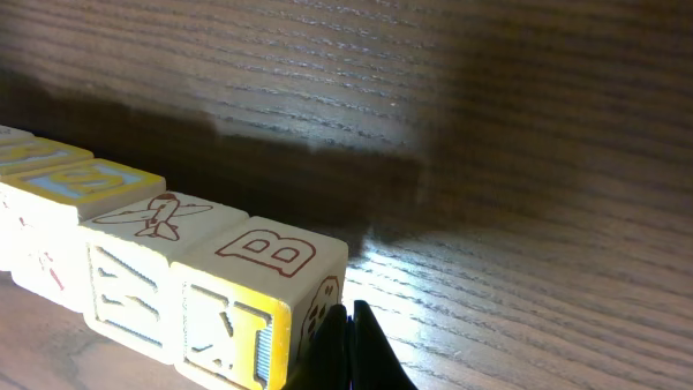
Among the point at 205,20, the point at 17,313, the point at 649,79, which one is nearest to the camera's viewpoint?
the point at 649,79

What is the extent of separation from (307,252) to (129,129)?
3.17 inches

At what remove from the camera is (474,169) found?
4.03 inches

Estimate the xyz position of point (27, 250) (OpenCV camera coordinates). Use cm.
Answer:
(-8.7, 1.5, 10.0)

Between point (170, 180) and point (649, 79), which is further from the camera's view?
point (170, 180)

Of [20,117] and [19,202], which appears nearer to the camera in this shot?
[19,202]

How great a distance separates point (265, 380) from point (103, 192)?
6.4 cm

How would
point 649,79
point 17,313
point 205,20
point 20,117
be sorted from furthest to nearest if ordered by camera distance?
point 17,313 > point 20,117 > point 205,20 > point 649,79

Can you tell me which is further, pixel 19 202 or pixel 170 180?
pixel 170 180

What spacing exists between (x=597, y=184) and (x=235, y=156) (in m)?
0.102

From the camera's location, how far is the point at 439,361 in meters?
0.122

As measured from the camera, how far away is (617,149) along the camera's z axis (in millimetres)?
93

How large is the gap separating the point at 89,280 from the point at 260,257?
0.045 meters

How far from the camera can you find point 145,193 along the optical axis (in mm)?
107

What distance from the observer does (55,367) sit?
173 mm

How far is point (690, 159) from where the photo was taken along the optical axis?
90 mm

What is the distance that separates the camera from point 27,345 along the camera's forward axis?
174 mm

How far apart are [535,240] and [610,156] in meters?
0.028

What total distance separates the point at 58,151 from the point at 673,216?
0.179m

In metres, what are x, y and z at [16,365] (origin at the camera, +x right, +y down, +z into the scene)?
(-0.162, 0.084, 0.180)

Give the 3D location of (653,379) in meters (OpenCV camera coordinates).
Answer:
(0.088, 0.053, 0.107)

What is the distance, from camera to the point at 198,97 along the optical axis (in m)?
0.115

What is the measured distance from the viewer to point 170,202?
0.105 m
